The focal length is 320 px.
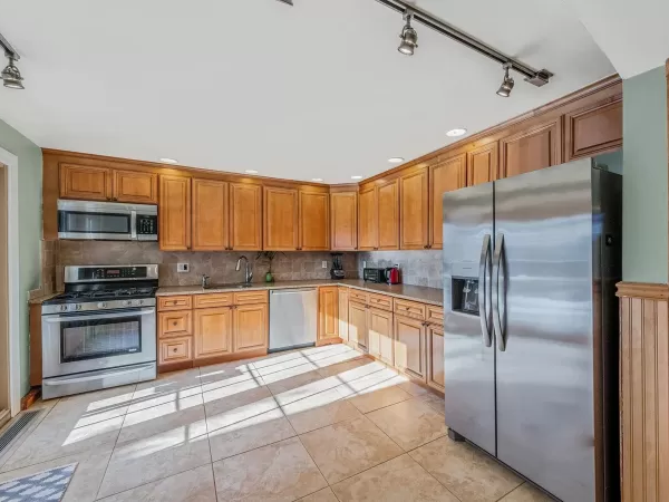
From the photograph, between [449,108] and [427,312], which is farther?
[427,312]

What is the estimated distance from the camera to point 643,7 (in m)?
1.00

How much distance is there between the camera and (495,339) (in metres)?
1.81

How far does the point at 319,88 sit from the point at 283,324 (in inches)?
117

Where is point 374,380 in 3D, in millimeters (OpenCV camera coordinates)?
(420, 1316, 3249)

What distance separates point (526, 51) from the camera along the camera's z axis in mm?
1480

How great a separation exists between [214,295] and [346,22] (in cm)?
321

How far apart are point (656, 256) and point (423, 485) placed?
5.37 ft

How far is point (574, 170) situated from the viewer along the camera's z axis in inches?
56.1

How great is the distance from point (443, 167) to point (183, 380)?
3354 mm

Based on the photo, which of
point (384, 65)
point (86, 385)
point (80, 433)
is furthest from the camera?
point (86, 385)

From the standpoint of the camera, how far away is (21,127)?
9.32 ft

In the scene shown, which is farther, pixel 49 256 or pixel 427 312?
pixel 49 256

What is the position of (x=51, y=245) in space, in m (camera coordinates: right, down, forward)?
(-2.92, -0.05, 3.67)

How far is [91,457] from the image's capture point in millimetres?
2218

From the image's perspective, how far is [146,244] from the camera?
4106 mm

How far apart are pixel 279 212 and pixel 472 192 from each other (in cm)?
293

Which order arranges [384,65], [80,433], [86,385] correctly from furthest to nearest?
[86,385] > [80,433] > [384,65]

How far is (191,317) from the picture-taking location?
12.4ft

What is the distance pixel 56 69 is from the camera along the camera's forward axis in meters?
1.89

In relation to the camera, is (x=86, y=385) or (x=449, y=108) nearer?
(x=449, y=108)

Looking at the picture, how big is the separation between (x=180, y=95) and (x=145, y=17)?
2.36 feet

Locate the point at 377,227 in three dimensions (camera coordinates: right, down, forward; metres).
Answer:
(0.57, -0.31, 4.05)
